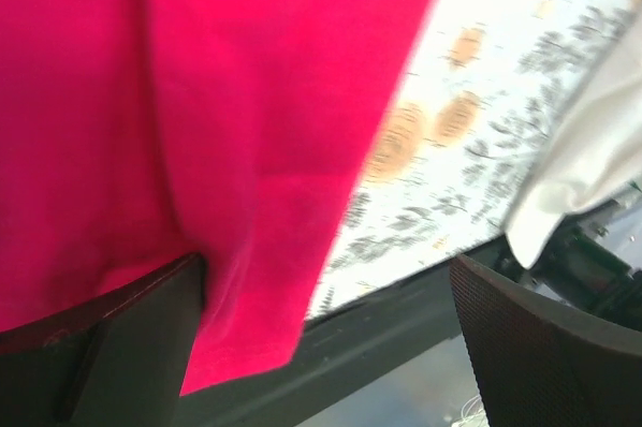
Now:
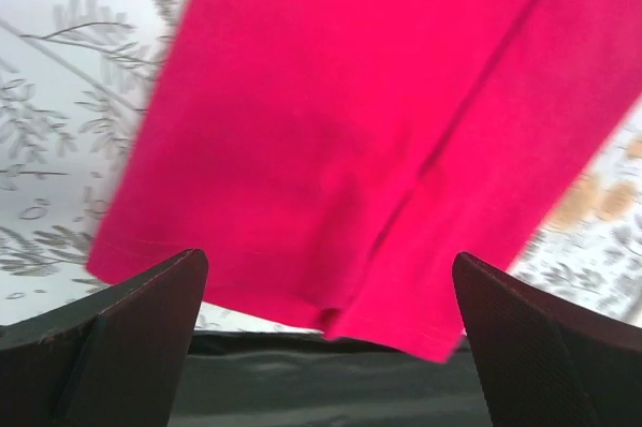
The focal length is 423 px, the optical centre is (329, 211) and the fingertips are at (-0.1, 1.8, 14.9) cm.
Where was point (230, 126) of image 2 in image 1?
out of view
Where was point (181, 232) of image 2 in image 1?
out of view
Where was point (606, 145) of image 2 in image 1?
[410, 66]
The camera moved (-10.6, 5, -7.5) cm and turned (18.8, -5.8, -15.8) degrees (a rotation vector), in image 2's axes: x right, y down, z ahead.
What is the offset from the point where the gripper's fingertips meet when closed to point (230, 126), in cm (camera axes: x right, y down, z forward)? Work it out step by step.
Same point in image 1: out of view, so can't triangulate
Depth ≈ 17.0 cm
Right of the camera = (x − centre x) × depth ÷ focal length = (230 − 329) × 17.0 ÷ 423 = -4.0 cm
Down from the camera = (y − centre y) × depth ÷ focal length = (126 − 211) × 17.0 ÷ 423 = -3.4 cm
From the fingertips = (right, down, depth) − fingertips = (-4.0, -3.4, 17.0) − (-0.1, 1.8, 14.9) = (-3.9, -5.2, 2.1) cm
Is that point where the fingertips would close? no
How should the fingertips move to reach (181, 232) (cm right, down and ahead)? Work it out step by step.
Same point in image 1: out of view, so can't triangulate
Depth ≈ 18.4 cm
Right of the camera = (x − centre x) × depth ÷ focal length = (181 − 329) × 18.4 ÷ 423 = -6.4 cm
Down from the camera = (y − centre y) × depth ÷ focal length = (232 − 211) × 18.4 ÷ 423 = 0.9 cm
From the fingertips = (right, down, depth) − fingertips = (-6.4, 0.9, 18.4) − (-0.1, 1.8, 14.9) = (-6.3, -0.9, 3.5) cm
Is that point where the fingertips would close? no
